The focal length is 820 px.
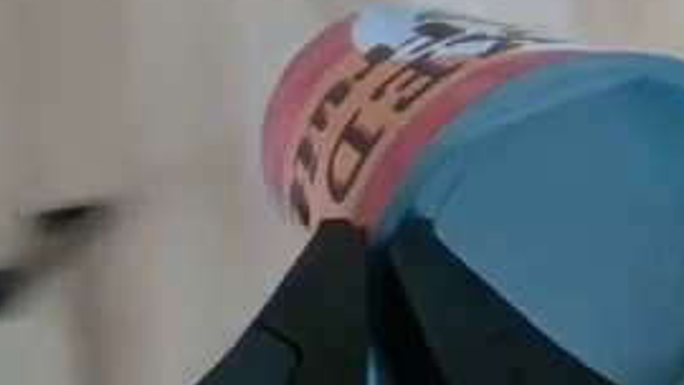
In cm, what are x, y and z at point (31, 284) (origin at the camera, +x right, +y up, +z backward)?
(-13.3, -4.0, -34.7)

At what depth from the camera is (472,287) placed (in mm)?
84

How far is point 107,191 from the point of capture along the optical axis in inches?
13.78

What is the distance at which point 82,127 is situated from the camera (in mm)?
347

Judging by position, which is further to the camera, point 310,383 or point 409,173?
point 409,173

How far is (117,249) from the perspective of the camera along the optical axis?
1.154 ft

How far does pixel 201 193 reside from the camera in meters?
0.356

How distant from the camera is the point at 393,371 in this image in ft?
0.284

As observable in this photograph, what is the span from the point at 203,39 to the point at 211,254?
9.4 centimetres

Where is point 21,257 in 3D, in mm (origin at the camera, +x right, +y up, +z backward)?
(-138, -28, -346)

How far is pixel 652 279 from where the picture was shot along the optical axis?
0.447ft

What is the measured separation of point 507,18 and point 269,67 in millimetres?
109

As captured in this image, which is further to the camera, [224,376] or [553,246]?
[553,246]

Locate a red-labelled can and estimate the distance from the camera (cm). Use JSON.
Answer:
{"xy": [543, 176], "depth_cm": 12.7}

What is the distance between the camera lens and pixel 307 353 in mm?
69

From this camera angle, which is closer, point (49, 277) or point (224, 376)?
point (224, 376)

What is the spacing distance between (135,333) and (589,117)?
0.271m

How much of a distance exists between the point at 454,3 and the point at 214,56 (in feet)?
0.360
